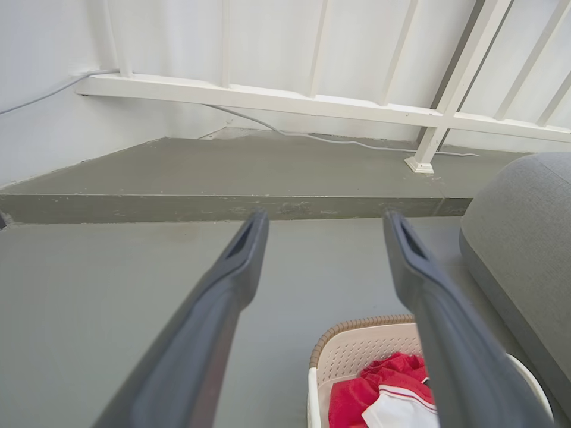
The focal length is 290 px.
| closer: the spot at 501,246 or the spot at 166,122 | the spot at 501,246 |
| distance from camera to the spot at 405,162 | 86.9 centimetres |
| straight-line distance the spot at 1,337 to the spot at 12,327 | 1.9 centimetres |
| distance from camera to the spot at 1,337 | 45.3 centimetres |
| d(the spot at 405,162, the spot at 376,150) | 10.2 centimetres |
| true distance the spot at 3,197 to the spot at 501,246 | 93.0 centimetres |
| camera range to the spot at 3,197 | 56.4 centimetres |
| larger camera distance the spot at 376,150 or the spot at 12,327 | the spot at 376,150 |
